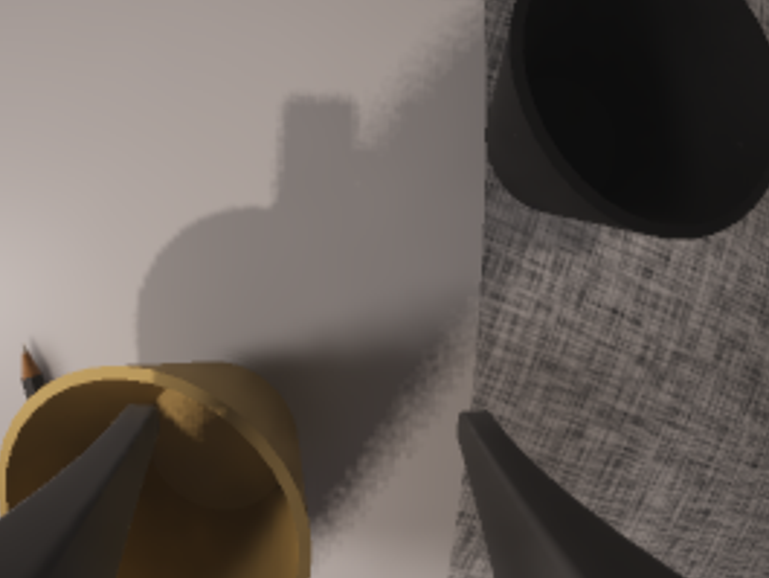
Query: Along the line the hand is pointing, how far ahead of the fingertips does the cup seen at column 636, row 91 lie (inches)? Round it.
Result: 3 inches or so.
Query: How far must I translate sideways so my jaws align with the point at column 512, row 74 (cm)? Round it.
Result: Roughly 4 centimetres right for the point at column 512, row 74.
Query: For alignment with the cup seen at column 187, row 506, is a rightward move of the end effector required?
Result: No.
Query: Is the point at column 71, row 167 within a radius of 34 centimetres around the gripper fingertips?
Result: Yes.
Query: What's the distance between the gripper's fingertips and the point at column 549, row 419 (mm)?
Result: My estimate: 115 millimetres.
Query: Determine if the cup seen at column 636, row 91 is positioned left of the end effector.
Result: No.
